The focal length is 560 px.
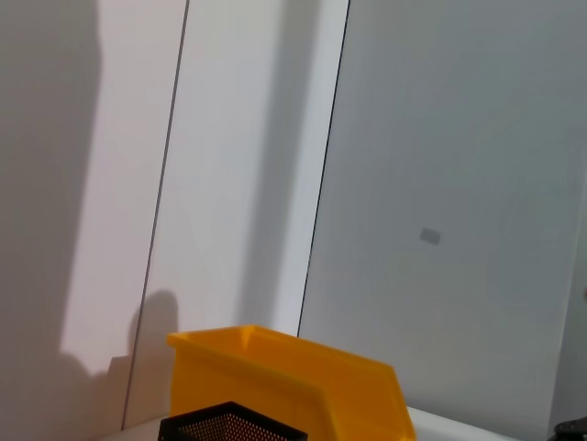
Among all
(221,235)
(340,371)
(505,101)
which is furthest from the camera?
(505,101)

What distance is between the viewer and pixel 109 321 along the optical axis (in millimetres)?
570

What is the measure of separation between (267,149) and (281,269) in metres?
0.198

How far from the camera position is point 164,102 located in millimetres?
595

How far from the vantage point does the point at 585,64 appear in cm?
81.1

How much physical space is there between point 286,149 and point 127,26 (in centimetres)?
34.7

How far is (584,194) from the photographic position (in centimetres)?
80.8

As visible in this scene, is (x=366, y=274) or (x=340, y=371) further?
(x=366, y=274)

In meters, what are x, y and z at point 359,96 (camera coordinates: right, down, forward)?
(0.122, -0.211, 0.939)

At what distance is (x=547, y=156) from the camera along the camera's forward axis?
826 millimetres

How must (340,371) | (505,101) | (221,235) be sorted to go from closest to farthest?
(340,371) < (221,235) < (505,101)

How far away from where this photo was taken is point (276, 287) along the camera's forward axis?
2.858ft

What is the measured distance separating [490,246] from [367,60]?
364 mm

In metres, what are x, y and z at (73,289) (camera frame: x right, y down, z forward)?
(-0.199, 0.062, 0.525)

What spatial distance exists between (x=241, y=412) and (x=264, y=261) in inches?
16.64

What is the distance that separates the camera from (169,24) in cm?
58.4

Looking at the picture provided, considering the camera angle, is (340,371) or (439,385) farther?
(439,385)

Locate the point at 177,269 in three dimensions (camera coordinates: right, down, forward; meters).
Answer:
(-0.128, 0.055, 0.652)

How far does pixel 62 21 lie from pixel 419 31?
606 millimetres

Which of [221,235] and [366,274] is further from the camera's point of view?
[366,274]

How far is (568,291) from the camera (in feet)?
2.651

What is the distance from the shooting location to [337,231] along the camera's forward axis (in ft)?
3.093

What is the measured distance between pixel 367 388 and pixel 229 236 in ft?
0.906
